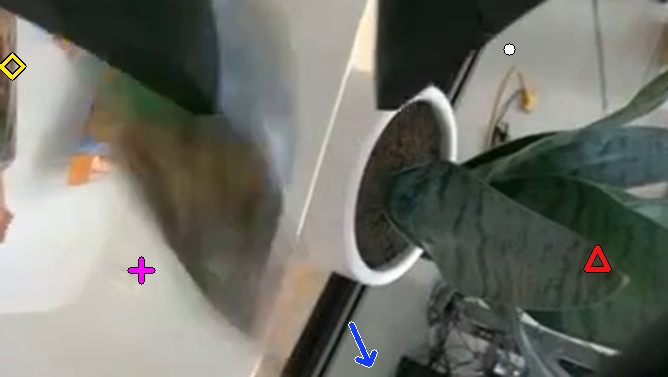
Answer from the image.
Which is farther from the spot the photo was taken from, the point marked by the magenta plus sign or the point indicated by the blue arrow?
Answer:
point indicated by the blue arrow
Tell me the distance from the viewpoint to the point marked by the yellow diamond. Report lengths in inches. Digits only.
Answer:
6.6
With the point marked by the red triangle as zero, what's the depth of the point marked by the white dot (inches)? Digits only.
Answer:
112.9
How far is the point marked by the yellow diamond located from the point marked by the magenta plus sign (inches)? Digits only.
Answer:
3.7
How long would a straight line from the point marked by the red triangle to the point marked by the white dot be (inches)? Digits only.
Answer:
120.4
